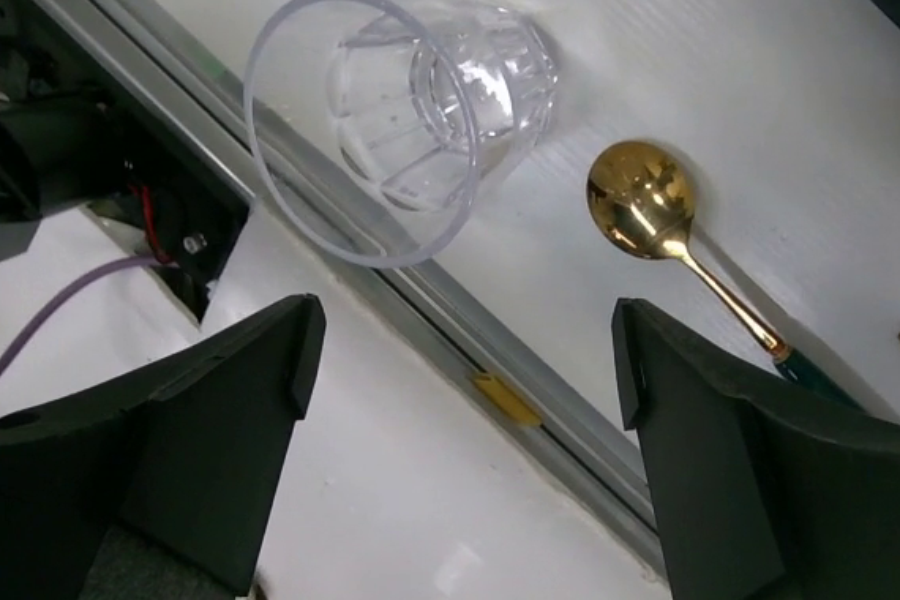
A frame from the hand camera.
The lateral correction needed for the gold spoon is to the right.
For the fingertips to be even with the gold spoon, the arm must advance 82 millimeters.
